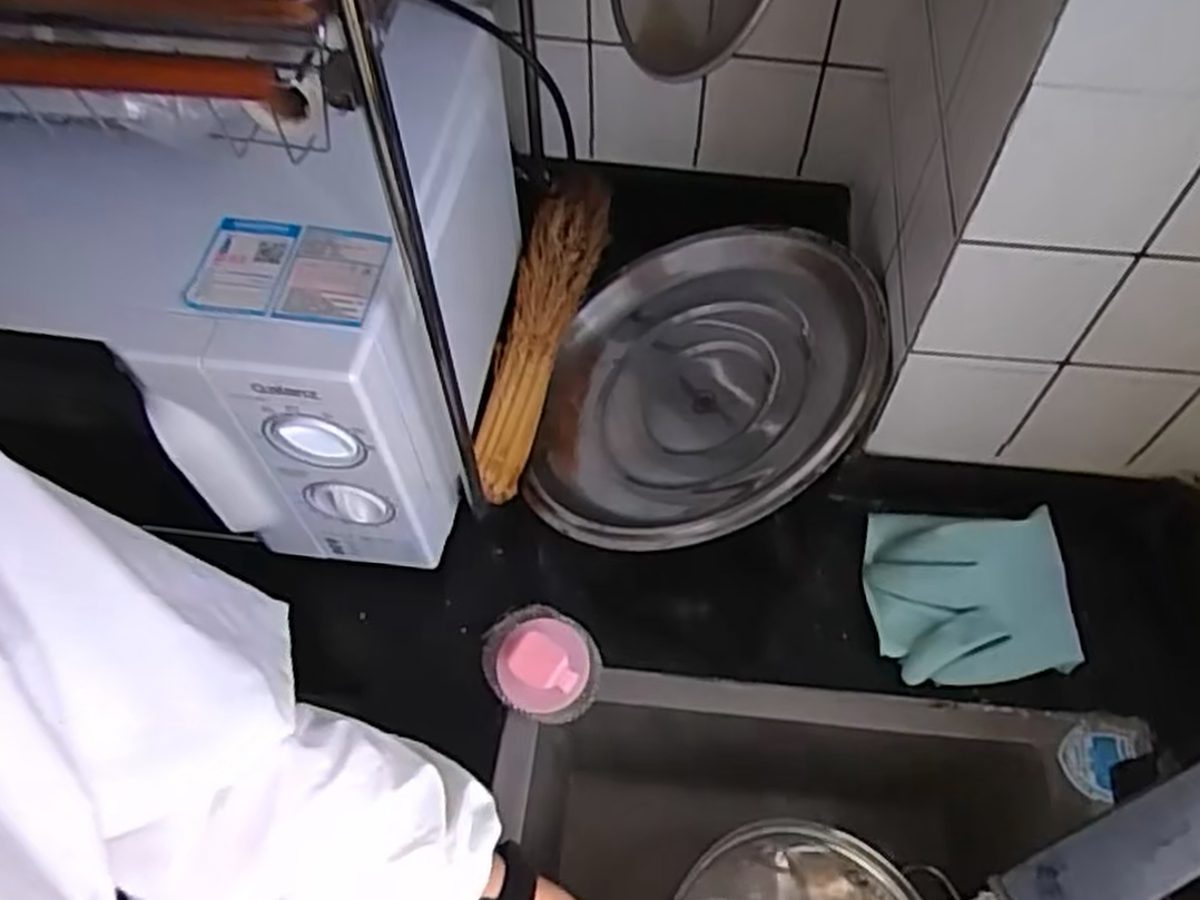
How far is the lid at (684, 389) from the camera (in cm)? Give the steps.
Edge pixels: (549, 389), (886, 389)
True span ≈ 26.5 cm
Apparent span = 886 - 549 = 337 px
Focal length ≈ 880 px
Distance = focal length · true span / apparent span = 880 · 26.5 / 337 = 69.2 cm
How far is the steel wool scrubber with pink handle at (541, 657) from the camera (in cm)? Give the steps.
Edge pixels: (482, 666), (602, 666)
True span ≈ 8.3 cm
Apparent span = 602 - 482 = 120 px
Distance = focal length · true span / apparent span = 880 · 8.3 / 120 = 60.9 cm
